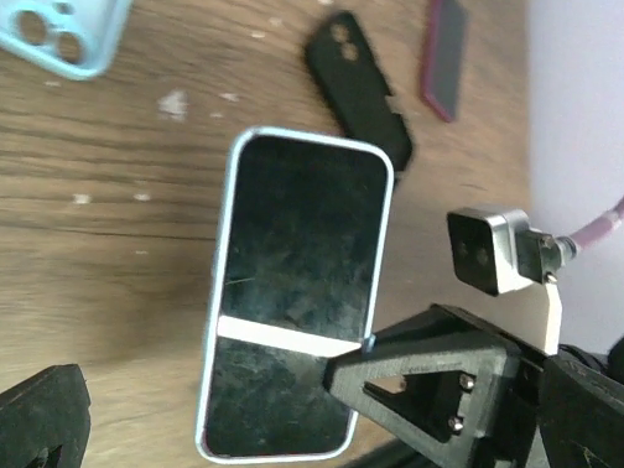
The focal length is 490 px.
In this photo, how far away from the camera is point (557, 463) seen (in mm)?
90

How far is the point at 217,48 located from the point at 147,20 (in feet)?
0.159

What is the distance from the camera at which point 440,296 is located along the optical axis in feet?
1.709

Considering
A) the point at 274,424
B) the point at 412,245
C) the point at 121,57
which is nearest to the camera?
the point at 274,424

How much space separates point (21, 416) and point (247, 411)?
153 mm

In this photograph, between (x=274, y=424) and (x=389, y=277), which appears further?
(x=389, y=277)

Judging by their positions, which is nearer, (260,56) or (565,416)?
(565,416)

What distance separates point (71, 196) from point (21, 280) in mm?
45

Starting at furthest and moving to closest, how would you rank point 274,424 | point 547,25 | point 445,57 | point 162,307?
point 547,25, point 445,57, point 162,307, point 274,424

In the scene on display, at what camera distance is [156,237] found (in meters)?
0.272

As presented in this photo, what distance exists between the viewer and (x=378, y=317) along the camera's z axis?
0.434 m

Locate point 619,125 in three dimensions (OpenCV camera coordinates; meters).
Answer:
(0.451, -0.159, 0.700)

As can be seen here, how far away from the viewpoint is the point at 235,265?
20.7cm

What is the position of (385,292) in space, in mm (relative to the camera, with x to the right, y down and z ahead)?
(67, 53, 443)

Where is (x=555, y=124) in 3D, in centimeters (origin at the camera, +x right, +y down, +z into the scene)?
(38.5, -17.4, 75.9)

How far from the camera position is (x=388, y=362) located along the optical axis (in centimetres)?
22.6

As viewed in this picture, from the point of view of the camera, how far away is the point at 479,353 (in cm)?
22.5

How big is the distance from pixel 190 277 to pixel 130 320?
0.042 metres

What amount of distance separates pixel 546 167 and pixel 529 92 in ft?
0.401

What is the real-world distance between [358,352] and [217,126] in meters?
0.164

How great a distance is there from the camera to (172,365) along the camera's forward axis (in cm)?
28.0

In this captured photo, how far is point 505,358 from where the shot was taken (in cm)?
22.7

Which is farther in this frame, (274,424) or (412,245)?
(412,245)
